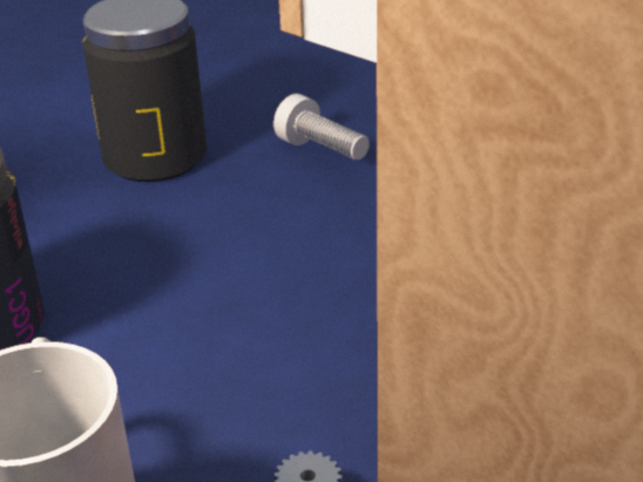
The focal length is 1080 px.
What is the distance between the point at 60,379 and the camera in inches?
20.49

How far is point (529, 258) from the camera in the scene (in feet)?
1.341

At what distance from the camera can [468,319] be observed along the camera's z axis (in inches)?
17.56

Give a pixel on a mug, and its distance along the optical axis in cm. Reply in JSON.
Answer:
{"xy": [33, 422], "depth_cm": 53.4}

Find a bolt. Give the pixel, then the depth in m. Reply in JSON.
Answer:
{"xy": [309, 126], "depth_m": 0.834}

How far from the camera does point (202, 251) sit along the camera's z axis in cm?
74.0

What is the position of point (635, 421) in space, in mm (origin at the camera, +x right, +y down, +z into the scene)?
(118, 68, 411)

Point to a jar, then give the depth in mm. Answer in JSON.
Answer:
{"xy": [144, 86], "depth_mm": 767}

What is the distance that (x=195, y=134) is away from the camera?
81.3 centimetres

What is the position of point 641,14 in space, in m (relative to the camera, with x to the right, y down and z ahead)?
(0.097, -0.069, 0.333)

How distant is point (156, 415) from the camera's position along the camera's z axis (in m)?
0.608

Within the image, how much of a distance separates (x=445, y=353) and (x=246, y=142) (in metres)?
0.433

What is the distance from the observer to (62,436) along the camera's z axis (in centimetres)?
54.3

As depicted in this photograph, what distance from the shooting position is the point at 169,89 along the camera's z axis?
77.6cm
